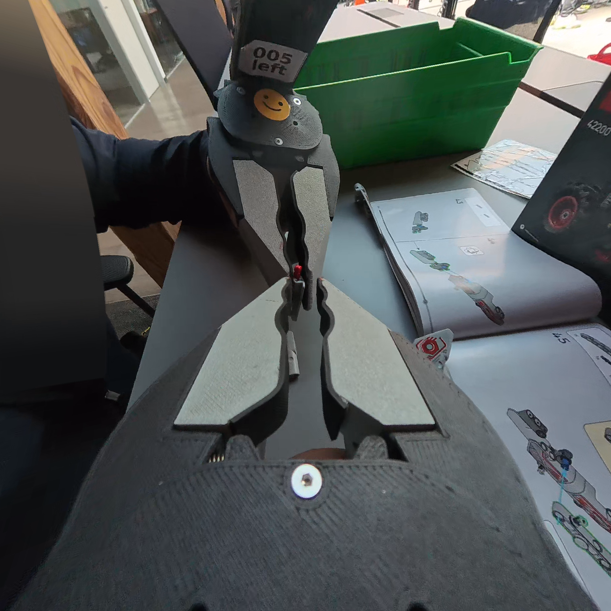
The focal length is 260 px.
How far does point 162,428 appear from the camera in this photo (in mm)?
63

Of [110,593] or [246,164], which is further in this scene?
[246,164]

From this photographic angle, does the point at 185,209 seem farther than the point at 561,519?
Yes

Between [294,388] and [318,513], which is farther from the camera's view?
[294,388]

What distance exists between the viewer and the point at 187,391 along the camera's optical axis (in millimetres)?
72

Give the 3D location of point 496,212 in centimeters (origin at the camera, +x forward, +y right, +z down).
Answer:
(27.8, 20.8, -10.1)

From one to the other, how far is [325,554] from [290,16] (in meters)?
0.213

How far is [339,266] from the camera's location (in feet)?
0.853

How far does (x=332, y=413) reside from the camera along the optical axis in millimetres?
75

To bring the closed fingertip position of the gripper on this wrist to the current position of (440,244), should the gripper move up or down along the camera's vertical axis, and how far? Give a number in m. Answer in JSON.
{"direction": "up", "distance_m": 0.046}

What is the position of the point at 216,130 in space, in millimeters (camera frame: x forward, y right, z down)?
(166, -57, -113)

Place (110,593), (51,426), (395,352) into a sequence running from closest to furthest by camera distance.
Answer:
(110,593) → (395,352) → (51,426)

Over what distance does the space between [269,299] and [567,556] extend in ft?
0.627

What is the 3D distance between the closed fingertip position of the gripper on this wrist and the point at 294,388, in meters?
0.086

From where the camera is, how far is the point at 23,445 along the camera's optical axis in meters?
0.192

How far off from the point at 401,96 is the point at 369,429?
36.4 centimetres

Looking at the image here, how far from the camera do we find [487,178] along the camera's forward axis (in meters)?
0.315

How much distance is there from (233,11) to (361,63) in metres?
2.736

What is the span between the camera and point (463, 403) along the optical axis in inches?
2.73

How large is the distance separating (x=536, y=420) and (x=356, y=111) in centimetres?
34.2

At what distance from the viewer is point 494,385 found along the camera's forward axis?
17.0 cm

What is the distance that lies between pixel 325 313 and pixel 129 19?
18.324ft

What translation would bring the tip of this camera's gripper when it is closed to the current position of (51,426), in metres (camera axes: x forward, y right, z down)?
(0.062, -0.213, 0.115)

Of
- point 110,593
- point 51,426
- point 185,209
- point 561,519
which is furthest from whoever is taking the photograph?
point 185,209

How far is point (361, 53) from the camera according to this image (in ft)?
1.338

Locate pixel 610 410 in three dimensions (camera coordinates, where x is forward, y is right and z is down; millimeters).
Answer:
(156, 185, 64)

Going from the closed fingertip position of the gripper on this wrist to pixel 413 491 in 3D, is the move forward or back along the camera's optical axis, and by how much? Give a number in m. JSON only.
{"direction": "back", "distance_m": 0.104}
